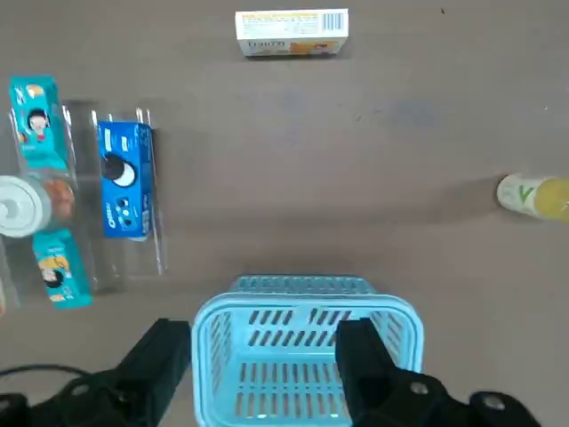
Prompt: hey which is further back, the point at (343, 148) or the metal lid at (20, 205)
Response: the point at (343, 148)

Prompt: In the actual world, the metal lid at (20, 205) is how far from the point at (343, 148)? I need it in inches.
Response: 18.9 in

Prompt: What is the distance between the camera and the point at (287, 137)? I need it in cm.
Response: 59.5 cm

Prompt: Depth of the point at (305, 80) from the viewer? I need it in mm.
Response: 578 mm

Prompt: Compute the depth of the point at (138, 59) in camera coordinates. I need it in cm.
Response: 56.5 cm

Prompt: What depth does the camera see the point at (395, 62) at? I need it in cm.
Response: 57.6 cm

